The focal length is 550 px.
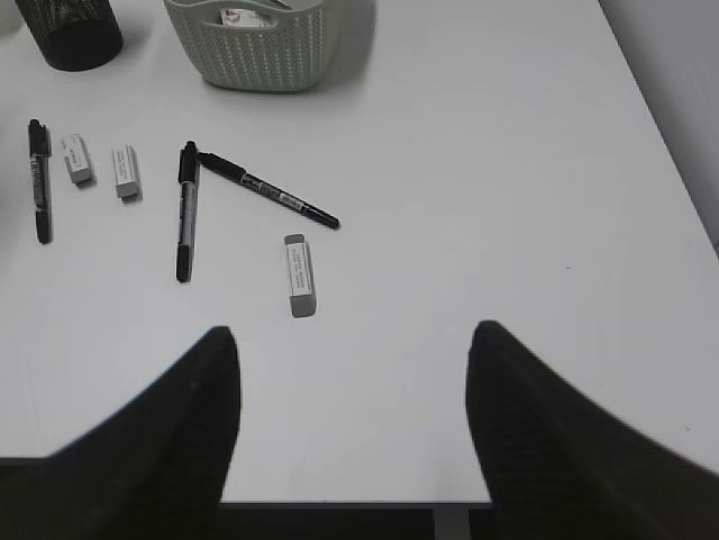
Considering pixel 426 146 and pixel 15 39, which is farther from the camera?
pixel 15 39

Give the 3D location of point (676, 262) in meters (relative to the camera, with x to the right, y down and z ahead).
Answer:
(0.231, 0.010, 0.408)

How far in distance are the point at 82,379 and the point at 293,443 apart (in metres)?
0.145

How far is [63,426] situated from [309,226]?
0.688ft

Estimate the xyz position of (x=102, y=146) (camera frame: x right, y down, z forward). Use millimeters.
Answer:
(-225, -89, 484)

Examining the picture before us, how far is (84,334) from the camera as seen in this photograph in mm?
377

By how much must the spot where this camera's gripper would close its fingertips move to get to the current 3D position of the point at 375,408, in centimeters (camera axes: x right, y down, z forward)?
(1.0, 7.4, 22.4)

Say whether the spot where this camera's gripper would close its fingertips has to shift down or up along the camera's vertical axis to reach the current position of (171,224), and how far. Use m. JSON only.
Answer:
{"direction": "up", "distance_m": 0.045}

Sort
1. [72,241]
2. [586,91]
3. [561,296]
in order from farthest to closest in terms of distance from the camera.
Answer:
[586,91]
[72,241]
[561,296]

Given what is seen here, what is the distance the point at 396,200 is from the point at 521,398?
36.1cm

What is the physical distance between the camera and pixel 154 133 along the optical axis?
49.4 cm

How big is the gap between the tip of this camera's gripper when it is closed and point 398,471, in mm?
229

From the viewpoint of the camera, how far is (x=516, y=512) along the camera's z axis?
9.3 centimetres

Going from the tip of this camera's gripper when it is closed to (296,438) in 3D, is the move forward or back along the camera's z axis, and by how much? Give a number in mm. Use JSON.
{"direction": "forward", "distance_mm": 214}

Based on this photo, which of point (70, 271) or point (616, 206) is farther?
point (616, 206)

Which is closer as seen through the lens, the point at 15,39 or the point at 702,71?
the point at 702,71

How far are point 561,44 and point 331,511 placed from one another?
487mm

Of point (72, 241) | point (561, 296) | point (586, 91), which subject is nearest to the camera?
point (561, 296)

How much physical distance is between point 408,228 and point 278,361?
0.143 m

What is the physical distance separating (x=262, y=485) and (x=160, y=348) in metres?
0.116

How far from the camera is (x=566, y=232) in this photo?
0.425 metres

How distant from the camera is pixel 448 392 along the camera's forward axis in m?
0.351

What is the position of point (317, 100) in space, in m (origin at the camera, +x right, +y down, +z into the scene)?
(-0.042, -0.140, 0.518)

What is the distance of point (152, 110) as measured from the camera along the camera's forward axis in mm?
511

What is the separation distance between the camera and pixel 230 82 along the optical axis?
0.515 m

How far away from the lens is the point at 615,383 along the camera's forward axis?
354 millimetres

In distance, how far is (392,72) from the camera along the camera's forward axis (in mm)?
541
